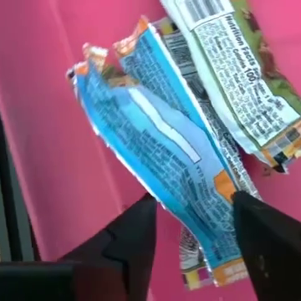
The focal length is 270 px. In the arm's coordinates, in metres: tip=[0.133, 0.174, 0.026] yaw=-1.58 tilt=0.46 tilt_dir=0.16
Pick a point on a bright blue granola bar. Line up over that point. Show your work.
Bright blue granola bar: pixel (149, 125)
Spot straight below the gripper: (192, 200)
Gap right in the image ≈ -0.016 m
Gap up in the image ≈ 0.030 m
Image right, in the arm's axes = (cos(yaw), sin(yaw)) = (cos(-1.58), sin(-1.58)) = (-0.009, -1.000)
Image up, in the arm's axes = (-sin(yaw), cos(yaw)) = (1.000, -0.009)
Move = gap right × image right + gap up × image up = -0.016 × (-0.009, -1.000) + 0.030 × (1.000, -0.009) = (0.030, 0.016) m
New position = tip + move = (0.133, 0.174) + (0.030, 0.016) = (0.163, 0.190) m
Length of the move = √(0.030² + 0.016²) = 0.034 m
Lined up already (within 0.02 m)? 0.034 ≥ 0.02, so no
